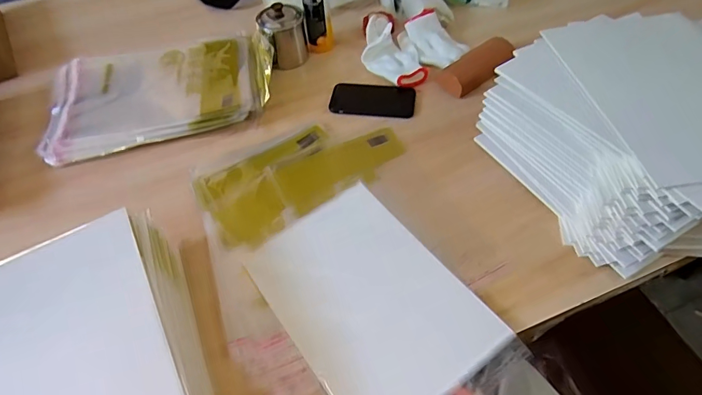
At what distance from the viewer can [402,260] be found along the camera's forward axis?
0.545 metres

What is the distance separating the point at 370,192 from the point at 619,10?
1.359 metres

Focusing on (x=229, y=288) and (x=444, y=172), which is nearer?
(x=229, y=288)

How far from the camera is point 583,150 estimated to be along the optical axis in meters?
0.509

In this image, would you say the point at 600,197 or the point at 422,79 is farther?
the point at 422,79

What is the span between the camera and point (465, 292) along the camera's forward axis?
0.514 metres

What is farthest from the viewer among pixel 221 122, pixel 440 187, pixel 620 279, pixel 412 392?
pixel 221 122

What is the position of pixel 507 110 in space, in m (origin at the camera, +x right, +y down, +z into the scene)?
(0.222, -0.123, 0.589)

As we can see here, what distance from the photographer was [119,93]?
29.60 inches

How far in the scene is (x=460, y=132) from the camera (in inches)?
27.06

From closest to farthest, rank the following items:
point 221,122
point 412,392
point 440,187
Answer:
point 412,392, point 440,187, point 221,122

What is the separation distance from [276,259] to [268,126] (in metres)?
0.260

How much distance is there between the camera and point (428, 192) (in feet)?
2.031

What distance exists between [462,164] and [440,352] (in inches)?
11.62

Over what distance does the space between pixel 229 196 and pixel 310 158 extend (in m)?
0.141

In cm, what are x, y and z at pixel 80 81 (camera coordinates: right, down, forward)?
(-50.4, -21.6, 77.2)

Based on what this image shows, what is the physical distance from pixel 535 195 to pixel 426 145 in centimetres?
18.2

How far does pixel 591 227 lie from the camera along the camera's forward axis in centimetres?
52.2

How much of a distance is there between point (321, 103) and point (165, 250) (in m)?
0.372

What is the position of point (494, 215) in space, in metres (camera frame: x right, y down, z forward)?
(0.207, 0.026, 0.597)

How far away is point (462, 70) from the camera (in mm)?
737

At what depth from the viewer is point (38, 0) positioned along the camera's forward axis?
3.343ft

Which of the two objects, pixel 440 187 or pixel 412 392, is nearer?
pixel 412 392
